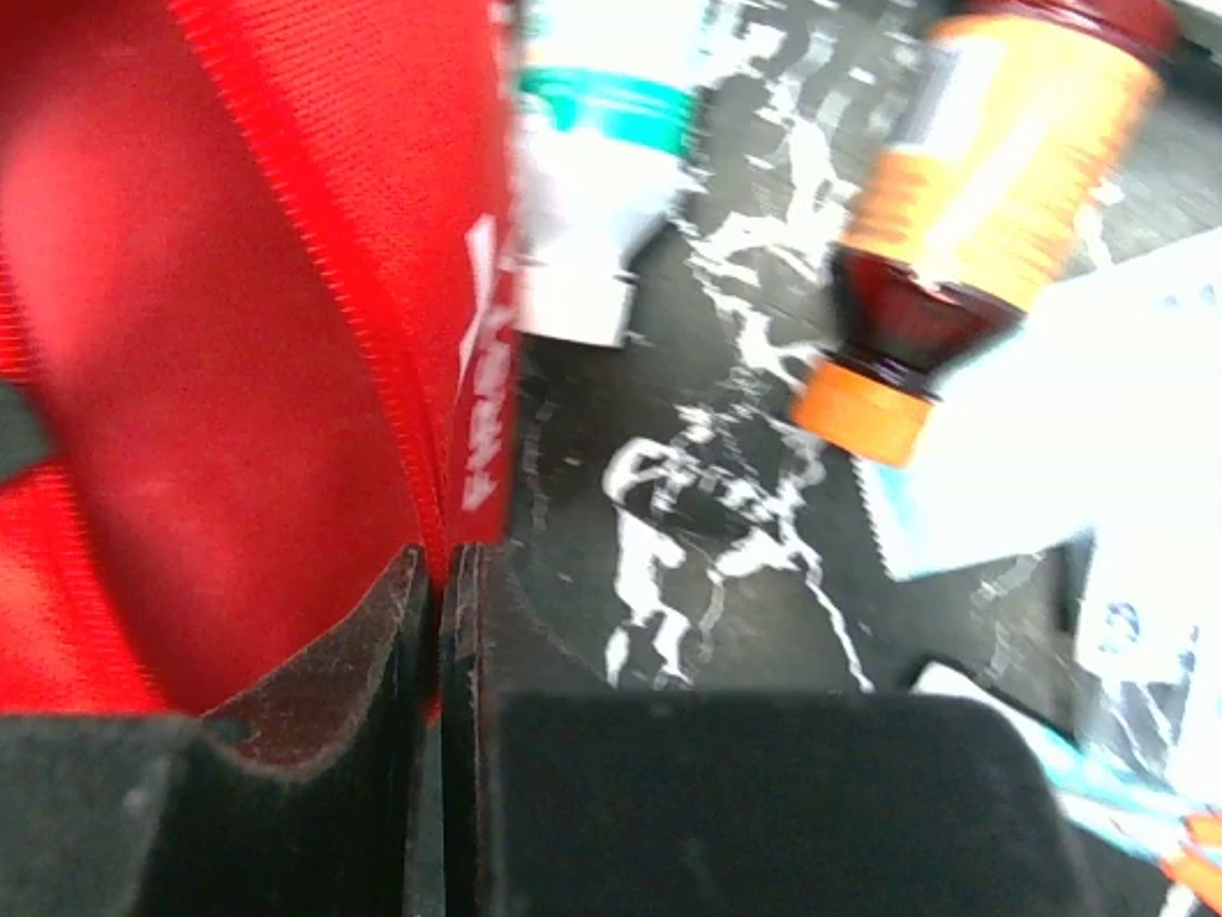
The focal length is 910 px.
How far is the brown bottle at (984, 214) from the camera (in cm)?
17.9
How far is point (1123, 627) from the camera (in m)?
0.20
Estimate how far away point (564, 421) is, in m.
0.25
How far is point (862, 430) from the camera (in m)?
0.20
